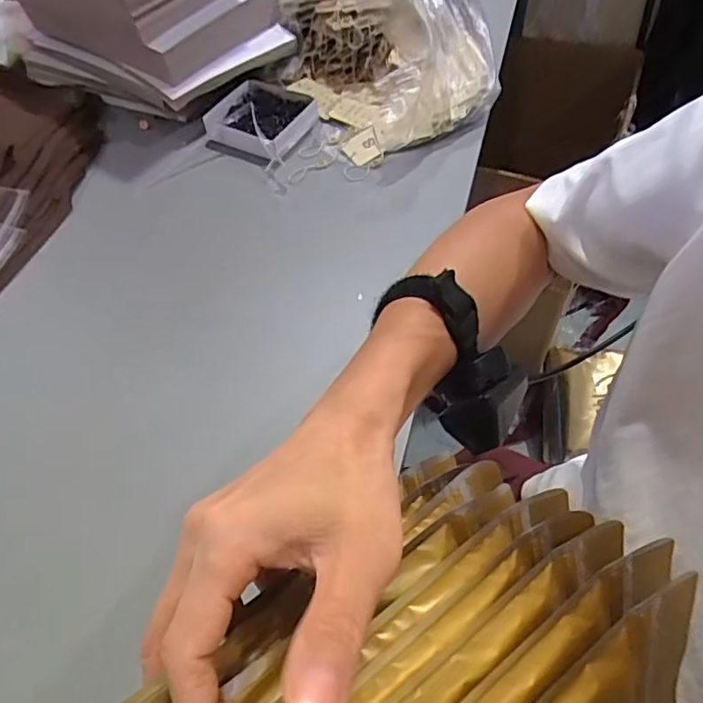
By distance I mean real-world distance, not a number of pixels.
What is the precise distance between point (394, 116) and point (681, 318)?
0.438 metres

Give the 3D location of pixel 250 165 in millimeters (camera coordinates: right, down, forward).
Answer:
(-119, -216, 692)

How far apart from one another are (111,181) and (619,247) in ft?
1.916

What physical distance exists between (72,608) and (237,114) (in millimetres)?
565

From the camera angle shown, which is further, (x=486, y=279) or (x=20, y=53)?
(x=20, y=53)

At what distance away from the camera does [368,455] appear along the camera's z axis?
0.802 feet

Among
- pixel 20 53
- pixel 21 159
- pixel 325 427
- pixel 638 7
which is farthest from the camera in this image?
pixel 638 7

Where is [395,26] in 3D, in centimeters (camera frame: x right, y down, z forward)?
(5.4, -40.7, 76.2)

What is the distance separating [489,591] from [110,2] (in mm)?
710

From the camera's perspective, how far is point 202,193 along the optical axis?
666 mm

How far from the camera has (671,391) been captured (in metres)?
0.314

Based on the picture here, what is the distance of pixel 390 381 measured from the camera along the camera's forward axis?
275 millimetres

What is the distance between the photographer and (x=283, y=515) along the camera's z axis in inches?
8.35

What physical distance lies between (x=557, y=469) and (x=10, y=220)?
604mm

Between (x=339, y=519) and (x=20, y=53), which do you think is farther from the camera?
(x=20, y=53)

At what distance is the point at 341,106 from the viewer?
0.753 metres

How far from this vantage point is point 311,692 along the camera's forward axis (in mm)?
170

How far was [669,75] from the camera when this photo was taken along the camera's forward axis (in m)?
1.135

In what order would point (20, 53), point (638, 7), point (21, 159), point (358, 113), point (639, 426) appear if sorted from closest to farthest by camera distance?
point (639, 426) → point (21, 159) → point (358, 113) → point (20, 53) → point (638, 7)

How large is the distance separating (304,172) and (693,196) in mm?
465

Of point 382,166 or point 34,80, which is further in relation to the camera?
point 34,80

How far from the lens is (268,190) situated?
2.171ft

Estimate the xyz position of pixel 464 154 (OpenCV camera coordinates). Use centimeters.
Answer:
(13.1, -22.8, 69.8)
